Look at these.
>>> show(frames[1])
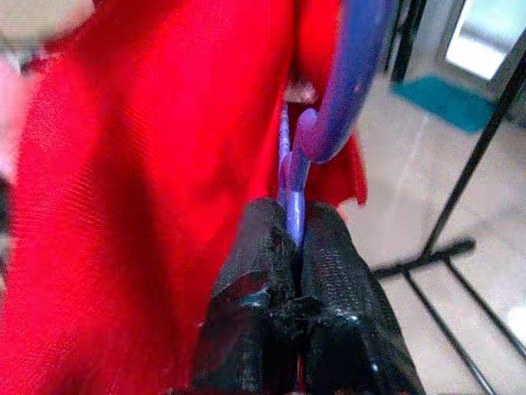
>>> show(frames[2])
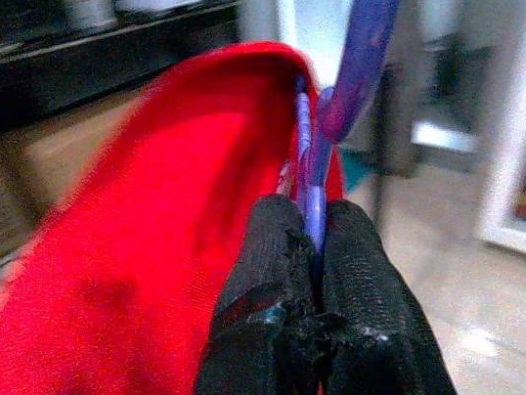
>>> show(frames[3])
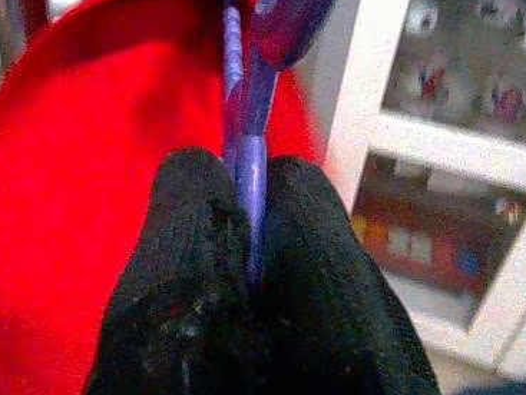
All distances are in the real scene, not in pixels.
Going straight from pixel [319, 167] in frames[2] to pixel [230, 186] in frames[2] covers 83 millimeters.
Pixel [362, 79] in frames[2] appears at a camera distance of 63 millimeters.
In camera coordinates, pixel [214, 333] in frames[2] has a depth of 64 millimeters.
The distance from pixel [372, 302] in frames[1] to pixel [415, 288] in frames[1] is 955 millimeters.
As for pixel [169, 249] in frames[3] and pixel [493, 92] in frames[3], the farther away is pixel [493, 92] in frames[3].
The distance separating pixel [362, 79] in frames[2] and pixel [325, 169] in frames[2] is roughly 26 millimeters.
